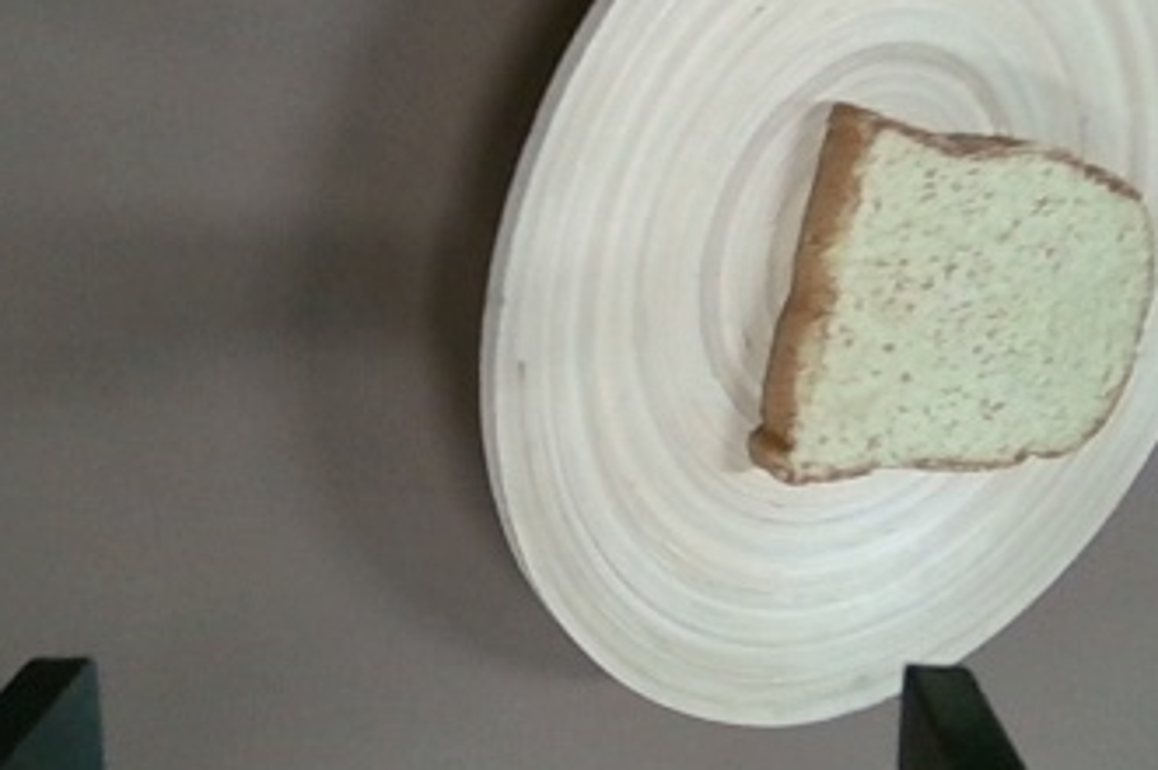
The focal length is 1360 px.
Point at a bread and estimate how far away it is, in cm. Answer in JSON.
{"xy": [974, 271], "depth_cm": 44.1}
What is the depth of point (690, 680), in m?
0.425
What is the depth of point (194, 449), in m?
0.348
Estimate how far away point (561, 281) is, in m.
0.354
